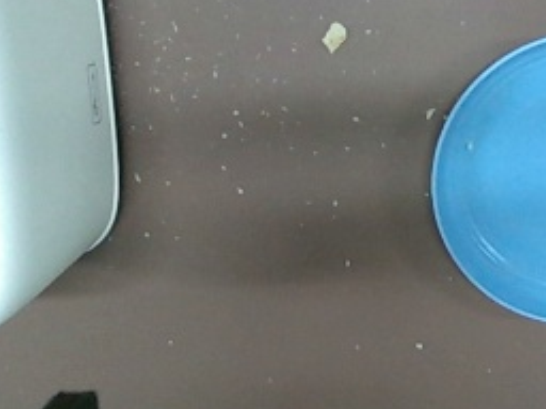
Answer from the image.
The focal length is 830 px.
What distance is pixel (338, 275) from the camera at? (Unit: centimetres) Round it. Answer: 59 centimetres
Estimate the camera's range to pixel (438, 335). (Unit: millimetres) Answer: 589 millimetres
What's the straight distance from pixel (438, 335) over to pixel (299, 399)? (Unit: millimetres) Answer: 111 millimetres
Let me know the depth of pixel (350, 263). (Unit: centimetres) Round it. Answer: 58 centimetres
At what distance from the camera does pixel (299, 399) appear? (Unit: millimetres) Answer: 620 millimetres
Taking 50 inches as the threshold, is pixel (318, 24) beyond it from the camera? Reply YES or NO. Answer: NO
